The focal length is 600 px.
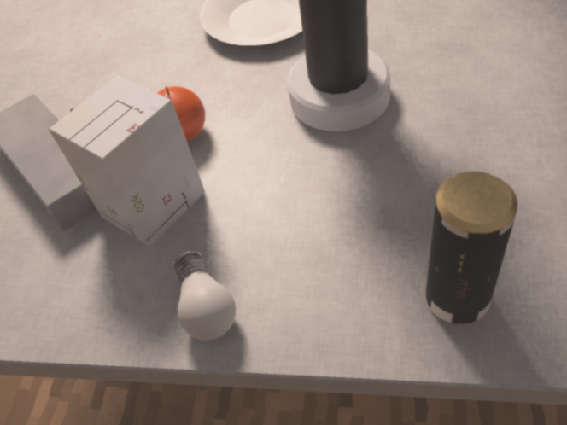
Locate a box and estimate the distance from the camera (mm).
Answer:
(131, 158), 500 mm

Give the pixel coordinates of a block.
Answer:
(40, 159)

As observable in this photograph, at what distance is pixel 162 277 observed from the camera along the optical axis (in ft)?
1.794

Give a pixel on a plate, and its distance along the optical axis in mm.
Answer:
(251, 20), 774 mm

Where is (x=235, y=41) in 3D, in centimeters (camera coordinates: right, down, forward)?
(-5.8, -20.8, 72.9)

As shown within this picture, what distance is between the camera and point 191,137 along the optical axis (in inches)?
25.03

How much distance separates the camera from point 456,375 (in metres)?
0.454

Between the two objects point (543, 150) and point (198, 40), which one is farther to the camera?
point (198, 40)

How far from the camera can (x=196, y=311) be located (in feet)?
1.539

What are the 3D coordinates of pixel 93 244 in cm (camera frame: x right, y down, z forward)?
(-18.2, 3.1, 58.2)

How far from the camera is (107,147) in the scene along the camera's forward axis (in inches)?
19.03

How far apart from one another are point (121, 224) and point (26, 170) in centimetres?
11.5

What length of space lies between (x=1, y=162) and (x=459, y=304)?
513mm

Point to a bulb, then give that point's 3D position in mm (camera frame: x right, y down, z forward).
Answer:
(202, 299), at (-63, 69, 472)

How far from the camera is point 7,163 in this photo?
2.195 feet

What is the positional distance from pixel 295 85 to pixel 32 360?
1.198 ft

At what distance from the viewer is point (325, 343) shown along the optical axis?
1.591 feet

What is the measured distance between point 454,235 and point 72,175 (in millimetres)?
377

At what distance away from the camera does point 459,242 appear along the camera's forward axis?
1.284ft

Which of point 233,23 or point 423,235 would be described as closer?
point 423,235

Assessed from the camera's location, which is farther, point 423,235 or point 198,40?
point 198,40
